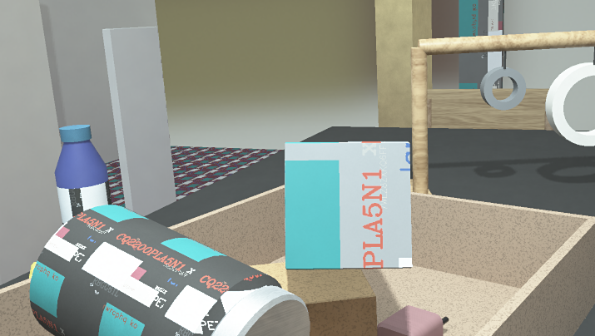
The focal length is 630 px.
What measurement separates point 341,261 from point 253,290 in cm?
8.1

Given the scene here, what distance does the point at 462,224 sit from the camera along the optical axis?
562mm

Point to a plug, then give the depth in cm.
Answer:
[410, 333], 42.8 cm

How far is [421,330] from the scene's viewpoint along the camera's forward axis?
1.419 ft

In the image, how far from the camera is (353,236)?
369 mm

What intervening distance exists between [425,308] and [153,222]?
0.850 ft

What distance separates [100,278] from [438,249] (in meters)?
0.354

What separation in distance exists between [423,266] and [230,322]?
0.351 metres

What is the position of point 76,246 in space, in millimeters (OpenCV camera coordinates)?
(-116, 41, 332)

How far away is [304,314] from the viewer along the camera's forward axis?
1.047ft

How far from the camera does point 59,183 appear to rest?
25.46 inches

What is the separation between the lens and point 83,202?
0.646 meters

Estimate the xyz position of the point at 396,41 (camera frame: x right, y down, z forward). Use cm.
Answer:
(44.5, -57.0, 280.4)

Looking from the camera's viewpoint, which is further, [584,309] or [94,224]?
[584,309]

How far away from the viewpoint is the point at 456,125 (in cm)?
202.0

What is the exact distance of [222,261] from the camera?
1.040 feet

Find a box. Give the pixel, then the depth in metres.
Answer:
(347,205), 0.370 metres

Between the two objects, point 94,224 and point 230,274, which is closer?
point 230,274
